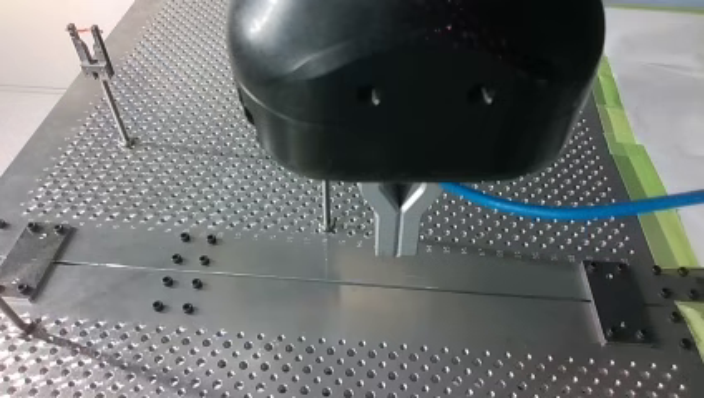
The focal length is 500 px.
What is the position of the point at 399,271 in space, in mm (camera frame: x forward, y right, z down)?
(553, 47, 67)

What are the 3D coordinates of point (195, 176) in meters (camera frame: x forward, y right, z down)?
(0.642, -0.205, -0.043)

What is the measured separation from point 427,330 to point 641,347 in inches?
8.29

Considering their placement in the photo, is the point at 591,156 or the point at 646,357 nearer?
the point at 646,357

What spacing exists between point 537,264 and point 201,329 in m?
0.365

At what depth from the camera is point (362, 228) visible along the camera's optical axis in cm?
59.4

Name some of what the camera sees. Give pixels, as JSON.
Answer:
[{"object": "blue cable", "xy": [548, 213]}]

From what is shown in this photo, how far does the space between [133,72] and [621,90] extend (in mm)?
773

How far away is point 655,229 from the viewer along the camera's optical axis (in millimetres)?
604

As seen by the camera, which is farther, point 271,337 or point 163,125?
point 163,125

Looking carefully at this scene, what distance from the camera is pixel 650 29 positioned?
0.952 meters

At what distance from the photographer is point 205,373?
0.468m

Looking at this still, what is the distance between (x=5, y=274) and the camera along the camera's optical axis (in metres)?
0.529

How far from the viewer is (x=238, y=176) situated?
64.5cm

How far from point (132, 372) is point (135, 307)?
0.232 feet

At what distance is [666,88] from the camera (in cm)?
81.9

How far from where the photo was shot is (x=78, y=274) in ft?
1.763

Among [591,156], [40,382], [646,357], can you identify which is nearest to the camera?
[40,382]
